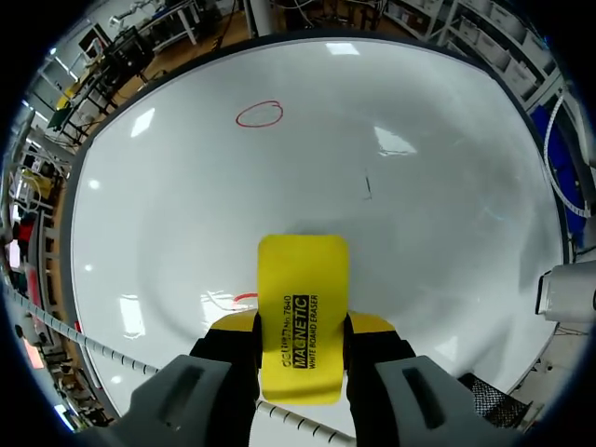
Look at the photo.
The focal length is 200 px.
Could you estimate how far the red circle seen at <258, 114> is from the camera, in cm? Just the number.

15.3

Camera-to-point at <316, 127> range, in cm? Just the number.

14.7

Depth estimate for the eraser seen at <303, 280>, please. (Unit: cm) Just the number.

9.1

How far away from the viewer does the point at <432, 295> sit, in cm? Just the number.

11.9

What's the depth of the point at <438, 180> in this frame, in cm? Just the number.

13.4

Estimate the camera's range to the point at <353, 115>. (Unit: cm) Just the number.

14.8

